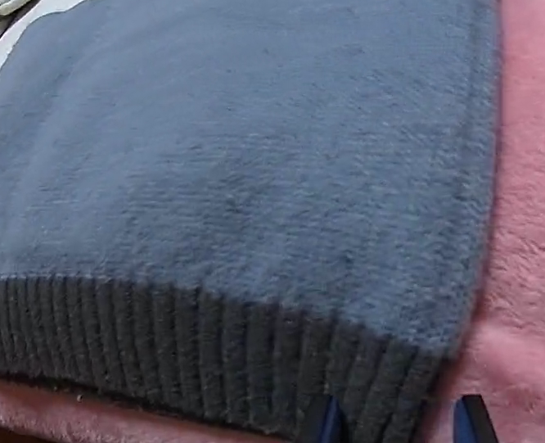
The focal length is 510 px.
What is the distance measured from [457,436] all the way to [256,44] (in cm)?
12.8

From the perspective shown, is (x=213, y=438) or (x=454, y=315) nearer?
(x=454, y=315)

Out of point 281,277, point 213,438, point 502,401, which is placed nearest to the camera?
point 502,401

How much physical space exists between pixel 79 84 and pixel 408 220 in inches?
6.36

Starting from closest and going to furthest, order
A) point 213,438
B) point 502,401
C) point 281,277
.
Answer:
point 502,401 < point 281,277 < point 213,438

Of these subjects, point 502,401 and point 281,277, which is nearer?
point 502,401

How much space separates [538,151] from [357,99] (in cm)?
4.8

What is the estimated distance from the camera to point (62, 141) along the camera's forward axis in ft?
0.614

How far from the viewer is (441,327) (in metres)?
0.100

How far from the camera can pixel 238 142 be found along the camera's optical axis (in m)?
0.138

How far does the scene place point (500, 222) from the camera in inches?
4.08

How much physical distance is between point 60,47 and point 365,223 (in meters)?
0.206

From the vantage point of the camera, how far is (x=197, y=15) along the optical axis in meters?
0.185

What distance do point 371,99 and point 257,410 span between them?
86mm

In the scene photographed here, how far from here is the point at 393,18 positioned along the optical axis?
0.446ft

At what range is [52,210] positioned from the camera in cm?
17.2

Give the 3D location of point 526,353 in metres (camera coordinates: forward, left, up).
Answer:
(0.095, -0.054, -0.028)

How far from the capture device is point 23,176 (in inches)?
7.59

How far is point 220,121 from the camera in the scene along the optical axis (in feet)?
0.476

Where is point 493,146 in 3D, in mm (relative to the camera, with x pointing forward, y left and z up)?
(106, -50, 18)

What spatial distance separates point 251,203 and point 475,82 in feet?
0.209

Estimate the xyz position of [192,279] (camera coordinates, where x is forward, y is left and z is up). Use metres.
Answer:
(0.130, 0.021, -0.015)

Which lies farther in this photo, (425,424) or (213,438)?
(213,438)
